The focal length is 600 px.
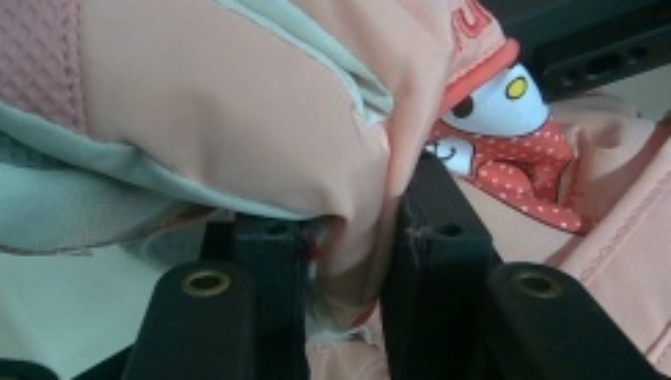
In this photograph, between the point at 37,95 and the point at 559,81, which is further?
the point at 559,81

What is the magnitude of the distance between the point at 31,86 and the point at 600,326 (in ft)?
0.228

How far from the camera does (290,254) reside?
81 millimetres

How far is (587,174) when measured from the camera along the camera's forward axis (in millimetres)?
122

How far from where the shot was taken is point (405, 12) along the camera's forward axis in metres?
0.083

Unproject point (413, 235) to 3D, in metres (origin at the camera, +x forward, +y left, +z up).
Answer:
(0.079, -0.010, -0.006)

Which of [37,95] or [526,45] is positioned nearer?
[37,95]

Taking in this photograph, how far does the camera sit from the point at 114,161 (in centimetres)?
7.7

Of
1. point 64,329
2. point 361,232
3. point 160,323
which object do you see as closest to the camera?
point 160,323

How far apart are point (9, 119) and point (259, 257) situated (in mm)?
37

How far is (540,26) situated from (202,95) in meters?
0.051

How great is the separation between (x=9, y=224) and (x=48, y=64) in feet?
0.082

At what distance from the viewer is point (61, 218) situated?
8.2 centimetres

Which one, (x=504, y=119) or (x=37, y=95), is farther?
(x=504, y=119)

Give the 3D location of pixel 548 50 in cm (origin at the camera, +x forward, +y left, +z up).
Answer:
(9.2, -3.2, 2.1)

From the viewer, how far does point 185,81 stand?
0.074 metres

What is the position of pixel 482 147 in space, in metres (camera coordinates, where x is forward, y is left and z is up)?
(0.110, -0.026, 0.008)

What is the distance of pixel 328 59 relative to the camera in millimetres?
80

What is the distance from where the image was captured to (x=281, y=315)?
8.3 cm

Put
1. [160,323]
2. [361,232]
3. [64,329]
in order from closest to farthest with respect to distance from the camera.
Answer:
[160,323] → [361,232] → [64,329]

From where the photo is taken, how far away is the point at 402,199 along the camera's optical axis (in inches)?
3.41

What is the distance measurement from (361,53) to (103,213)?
0.044 meters
